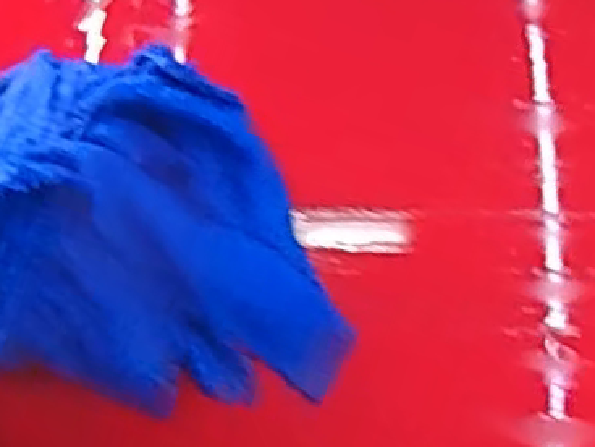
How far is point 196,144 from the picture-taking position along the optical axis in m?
0.418

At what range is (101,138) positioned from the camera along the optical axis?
1.337 ft

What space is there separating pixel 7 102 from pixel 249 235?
0.410 ft

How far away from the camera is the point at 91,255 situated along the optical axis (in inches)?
15.94

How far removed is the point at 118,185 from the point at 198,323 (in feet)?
0.219

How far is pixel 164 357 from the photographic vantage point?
417 millimetres

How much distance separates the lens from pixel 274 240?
42.1cm

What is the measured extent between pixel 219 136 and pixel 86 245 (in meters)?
0.071

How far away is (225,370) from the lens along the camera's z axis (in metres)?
0.422

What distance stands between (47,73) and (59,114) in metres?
0.033

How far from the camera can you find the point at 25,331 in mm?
410

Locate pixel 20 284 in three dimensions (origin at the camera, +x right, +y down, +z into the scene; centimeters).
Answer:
(-11.3, 2.5, 40.2)

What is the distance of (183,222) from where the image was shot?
1.352 feet

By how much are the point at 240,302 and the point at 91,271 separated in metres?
0.063

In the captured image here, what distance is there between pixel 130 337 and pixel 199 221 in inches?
2.22

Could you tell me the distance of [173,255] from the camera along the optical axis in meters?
0.411

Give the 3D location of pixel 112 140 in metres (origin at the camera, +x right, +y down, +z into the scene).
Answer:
(-0.077, -0.034, 0.410)

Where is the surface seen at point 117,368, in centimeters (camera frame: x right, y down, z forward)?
(-7.6, 6.1, 41.6)
